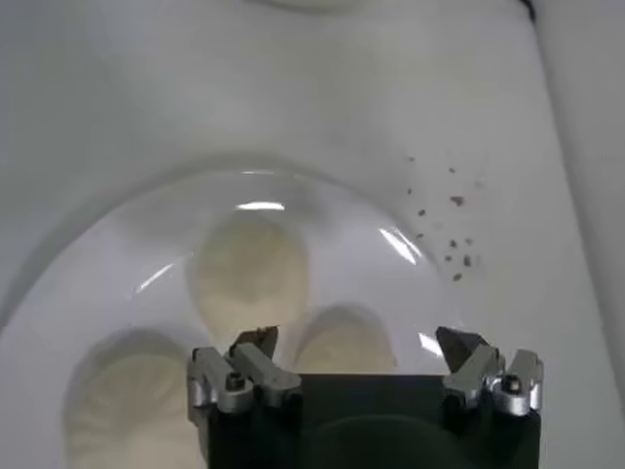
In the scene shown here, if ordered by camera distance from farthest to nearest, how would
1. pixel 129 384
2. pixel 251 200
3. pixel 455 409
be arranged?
1. pixel 251 200
2. pixel 129 384
3. pixel 455 409

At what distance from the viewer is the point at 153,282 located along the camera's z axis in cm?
28.2

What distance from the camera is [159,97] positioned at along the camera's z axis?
0.322m

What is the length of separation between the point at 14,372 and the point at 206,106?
21.3 centimetres

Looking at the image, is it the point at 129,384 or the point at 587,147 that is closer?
the point at 129,384

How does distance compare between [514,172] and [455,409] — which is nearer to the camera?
[455,409]

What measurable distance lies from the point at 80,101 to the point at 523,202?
0.391 metres

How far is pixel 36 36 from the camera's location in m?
0.305

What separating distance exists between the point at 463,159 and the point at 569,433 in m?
0.272

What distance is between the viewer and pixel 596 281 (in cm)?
41.5

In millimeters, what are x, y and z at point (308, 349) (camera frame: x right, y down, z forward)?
(-2, 85, 311)

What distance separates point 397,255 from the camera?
0.336 m

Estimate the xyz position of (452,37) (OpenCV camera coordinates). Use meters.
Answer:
(0.143, -0.201, 0.424)

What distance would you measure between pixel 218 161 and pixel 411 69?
0.209m

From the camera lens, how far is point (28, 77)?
0.977ft

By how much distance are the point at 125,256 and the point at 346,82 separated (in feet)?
0.765

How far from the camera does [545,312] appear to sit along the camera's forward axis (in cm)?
38.8

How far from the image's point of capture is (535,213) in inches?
16.11

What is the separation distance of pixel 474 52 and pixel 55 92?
379mm

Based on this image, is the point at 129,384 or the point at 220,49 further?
the point at 220,49

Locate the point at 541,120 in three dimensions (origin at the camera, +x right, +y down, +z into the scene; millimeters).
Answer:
(247, -123, 438)

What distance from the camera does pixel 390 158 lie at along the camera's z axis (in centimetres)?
37.2

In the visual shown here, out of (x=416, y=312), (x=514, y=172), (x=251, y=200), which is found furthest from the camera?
(x=514, y=172)
